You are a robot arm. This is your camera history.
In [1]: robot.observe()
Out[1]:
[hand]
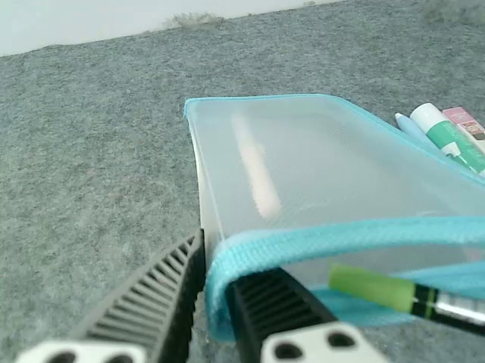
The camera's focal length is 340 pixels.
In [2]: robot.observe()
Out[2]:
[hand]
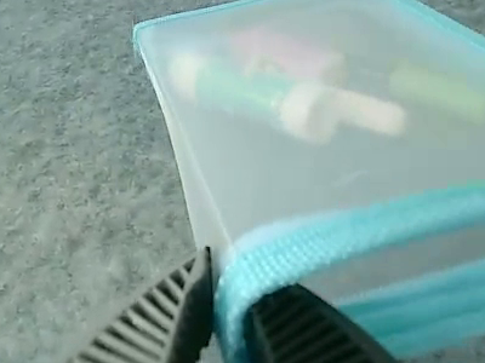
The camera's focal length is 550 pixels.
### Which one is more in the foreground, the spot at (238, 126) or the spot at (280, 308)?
The spot at (280, 308).

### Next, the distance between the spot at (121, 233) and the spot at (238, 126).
Around 0.067 m.

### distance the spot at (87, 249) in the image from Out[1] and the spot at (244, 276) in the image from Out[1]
Around 0.147 m.

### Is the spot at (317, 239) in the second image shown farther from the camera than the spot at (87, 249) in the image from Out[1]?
Nope.

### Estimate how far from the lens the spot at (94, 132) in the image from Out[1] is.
Around 0.277 m.

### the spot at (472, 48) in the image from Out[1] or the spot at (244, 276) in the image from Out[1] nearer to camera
The spot at (244, 276) in the image from Out[1].

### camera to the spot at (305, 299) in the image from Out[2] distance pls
Around 0.105 m.

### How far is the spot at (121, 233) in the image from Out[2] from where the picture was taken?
Around 0.224 m.

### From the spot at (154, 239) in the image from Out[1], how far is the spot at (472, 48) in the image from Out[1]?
Around 0.372 m.

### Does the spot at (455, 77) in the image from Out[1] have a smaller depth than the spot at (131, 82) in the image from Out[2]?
Nope.

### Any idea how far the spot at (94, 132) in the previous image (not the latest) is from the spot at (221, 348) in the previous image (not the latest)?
Around 0.195 m.

